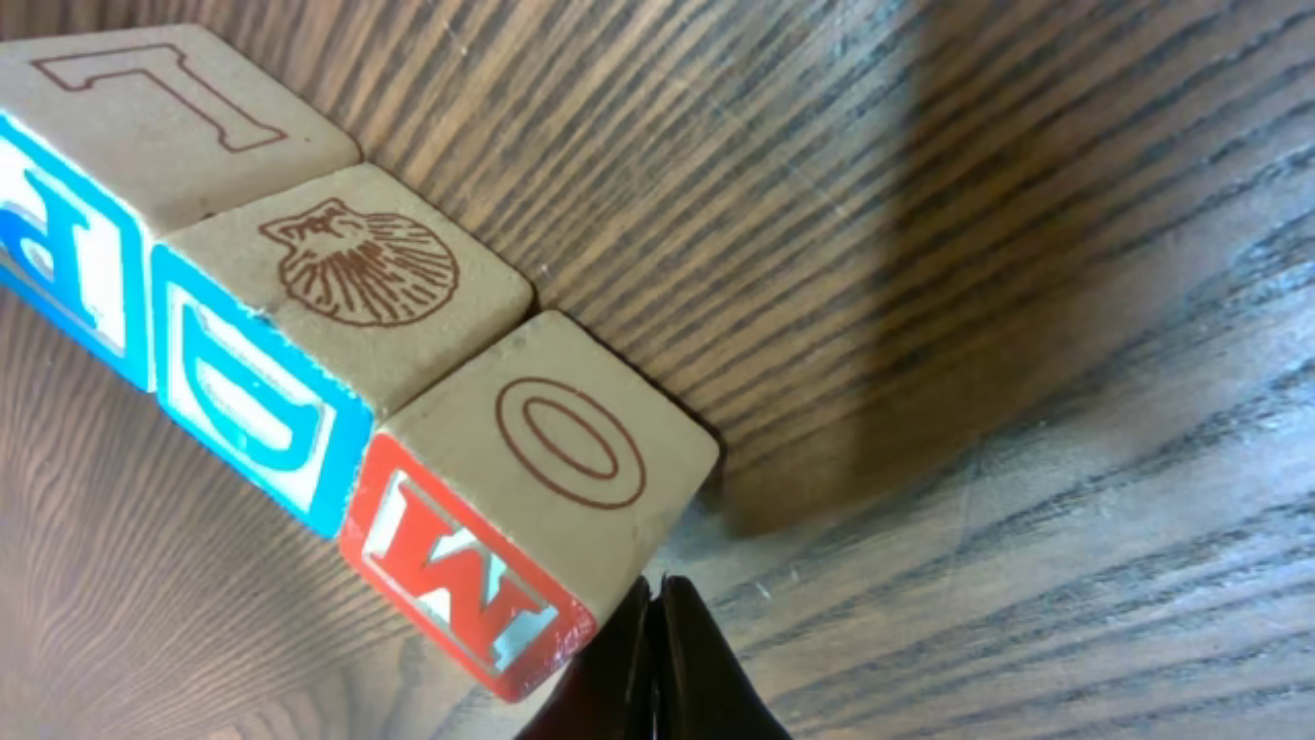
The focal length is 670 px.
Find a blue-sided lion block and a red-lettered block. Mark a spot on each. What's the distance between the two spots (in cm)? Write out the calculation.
Blue-sided lion block: pixel (331, 297), depth ≈ 7.1 cm
Red-lettered block: pixel (426, 551), depth ≈ 6.9 cm
Difference across the image ≈ 2.9 cm
Depth difference = 7.1 − 6.9 = 0.2 cm
Total distance = √(difference across the image² + depth difference²) = √(2.9² + 0.2²) = 2.9 cm
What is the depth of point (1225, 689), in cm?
7.7
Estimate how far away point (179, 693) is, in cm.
28.1
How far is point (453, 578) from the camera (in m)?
0.070
